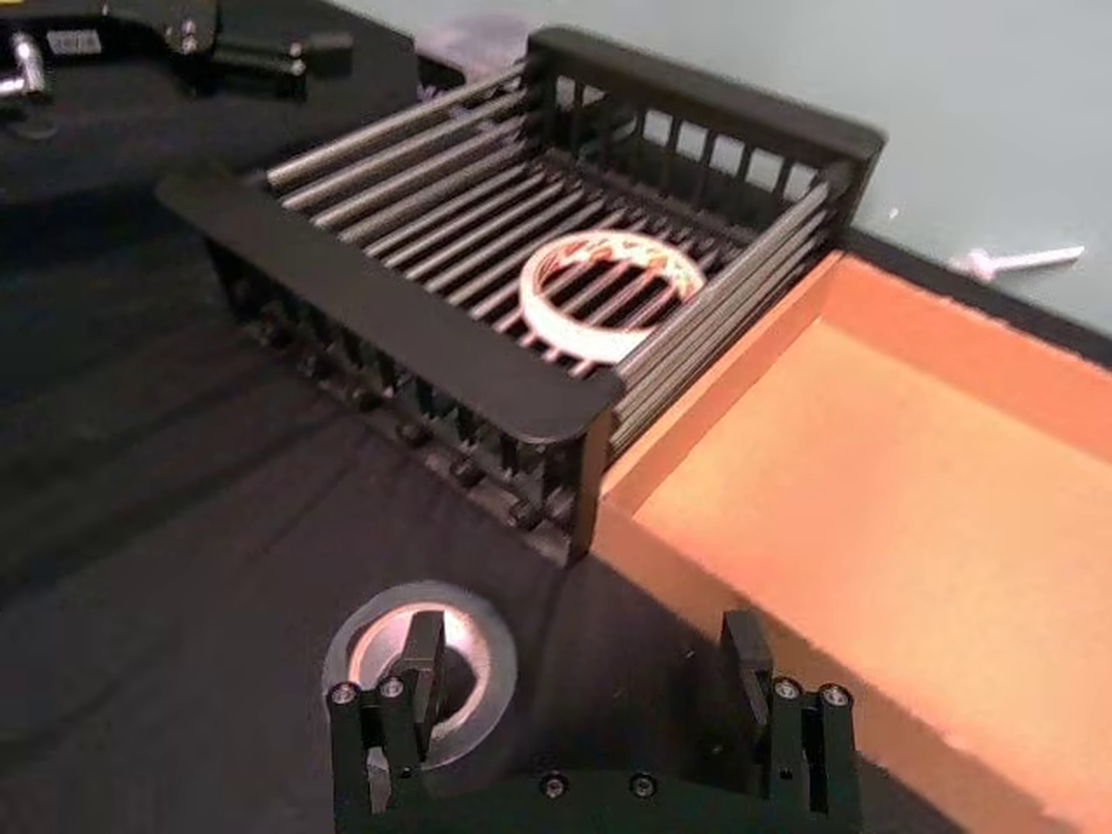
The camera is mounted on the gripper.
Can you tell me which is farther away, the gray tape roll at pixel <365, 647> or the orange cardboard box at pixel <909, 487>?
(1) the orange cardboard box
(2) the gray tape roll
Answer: (1)
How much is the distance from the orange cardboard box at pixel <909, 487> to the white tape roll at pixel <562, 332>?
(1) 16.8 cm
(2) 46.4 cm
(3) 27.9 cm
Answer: (1)
